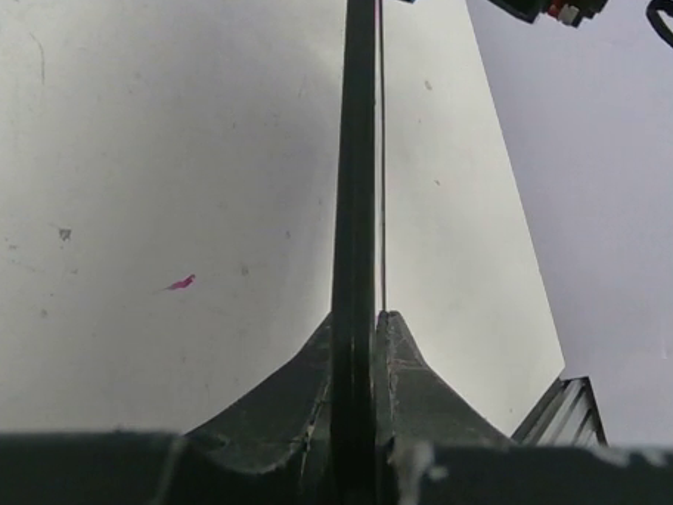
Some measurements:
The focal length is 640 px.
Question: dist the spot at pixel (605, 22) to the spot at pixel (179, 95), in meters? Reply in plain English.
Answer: The direct distance between the spot at pixel (605, 22) and the spot at pixel (179, 95) works out to 0.560 m.

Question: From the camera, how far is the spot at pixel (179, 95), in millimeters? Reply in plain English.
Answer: The range from the camera to the spot at pixel (179, 95) is 312 mm.

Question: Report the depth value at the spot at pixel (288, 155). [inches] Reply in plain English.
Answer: The estimated depth of the spot at pixel (288, 155) from the camera is 14.7 in.

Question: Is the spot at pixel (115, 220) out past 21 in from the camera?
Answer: No.

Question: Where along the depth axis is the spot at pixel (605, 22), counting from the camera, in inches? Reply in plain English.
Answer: The estimated depth of the spot at pixel (605, 22) from the camera is 27.0 in.

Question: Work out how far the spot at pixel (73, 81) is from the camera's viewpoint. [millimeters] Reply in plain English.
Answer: The spot at pixel (73, 81) is at a depth of 264 mm.

